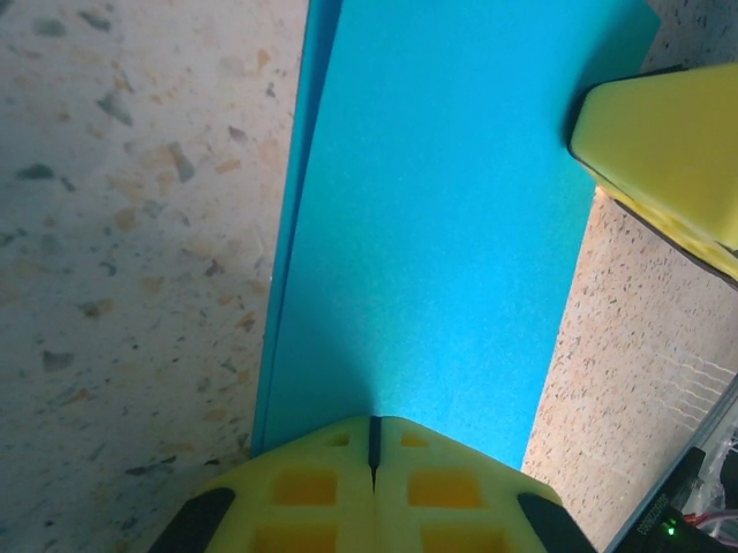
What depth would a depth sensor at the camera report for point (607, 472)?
around 23.6 centimetres
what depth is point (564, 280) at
around 12.9 centimetres
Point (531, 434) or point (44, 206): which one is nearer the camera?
point (44, 206)
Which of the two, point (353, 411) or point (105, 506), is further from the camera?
point (353, 411)
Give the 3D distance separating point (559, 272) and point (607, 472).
around 16.9 centimetres
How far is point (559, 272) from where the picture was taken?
around 12.6 centimetres
